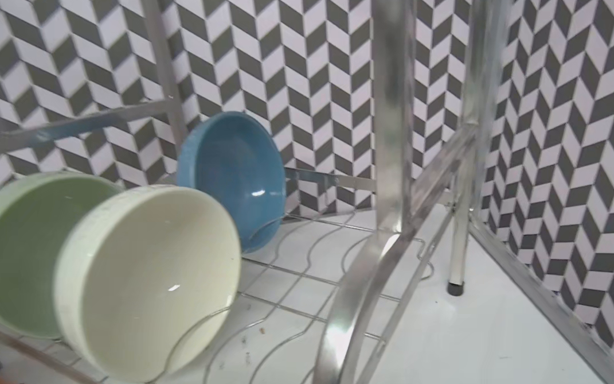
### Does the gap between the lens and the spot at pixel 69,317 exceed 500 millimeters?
No

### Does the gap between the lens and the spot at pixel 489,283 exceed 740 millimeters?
No

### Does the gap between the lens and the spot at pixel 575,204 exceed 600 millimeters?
No

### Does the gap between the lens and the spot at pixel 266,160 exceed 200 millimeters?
Yes

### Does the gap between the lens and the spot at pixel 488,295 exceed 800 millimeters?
No

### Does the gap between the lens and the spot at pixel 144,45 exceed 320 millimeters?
Yes

